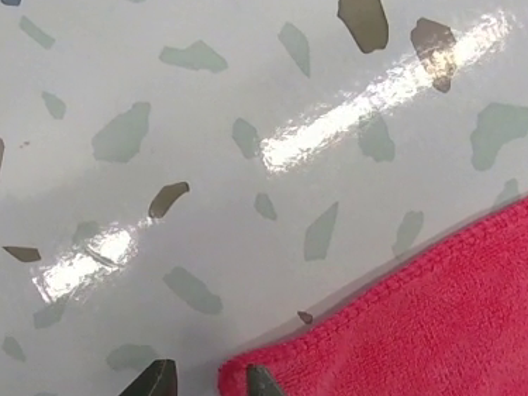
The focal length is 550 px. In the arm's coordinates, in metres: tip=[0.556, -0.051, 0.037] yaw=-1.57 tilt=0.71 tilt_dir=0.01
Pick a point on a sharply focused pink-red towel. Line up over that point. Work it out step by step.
Sharply focused pink-red towel: at (514, 358)
Going straight down, the gripper lands at: (212, 354)
Offset right in the image ≈ 0.094 m
Offset up in the image ≈ -0.001 m
Image right, in the arm's axes = (cos(yaw), sin(yaw)) = (cos(-1.57), sin(-1.57)) = (0.001, -1.000)
Image up, in the arm's axes = (-sin(yaw), cos(yaw)) = (1.000, 0.001)
Move = offset right × image right + offset up × image up = 0.094 × (0.001, -1.000) + (-0.001) × (1.000, 0.001) = (-0.001, -0.094) m
New position = tip + move = (0.556, -0.051) + (-0.001, -0.094) = (0.555, -0.145) m
Distance to move = √((-0.001)² + (-0.094)²) = 0.094 m
Lined up before moving (within 0.02 m)? 0.094 ≥ 0.02, so no
